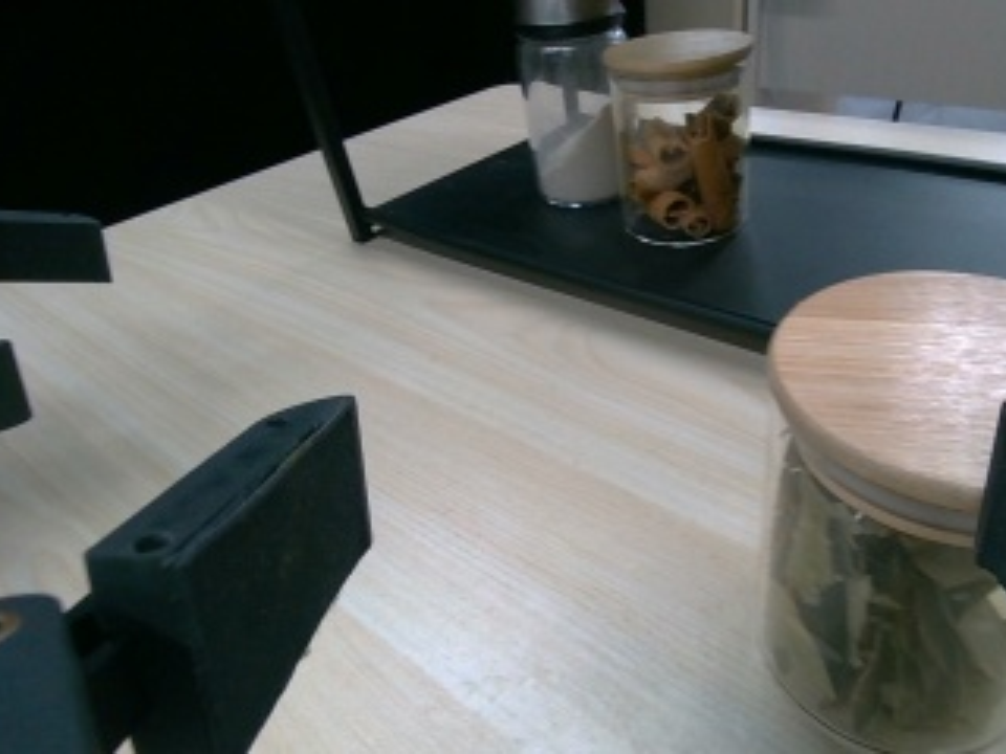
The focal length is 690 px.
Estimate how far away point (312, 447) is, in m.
0.075
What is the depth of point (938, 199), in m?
0.345
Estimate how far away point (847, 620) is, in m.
0.128
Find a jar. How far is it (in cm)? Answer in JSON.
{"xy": [677, 70], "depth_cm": 27.8}
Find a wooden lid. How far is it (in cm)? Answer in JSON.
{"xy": [903, 350], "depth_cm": 12.6}
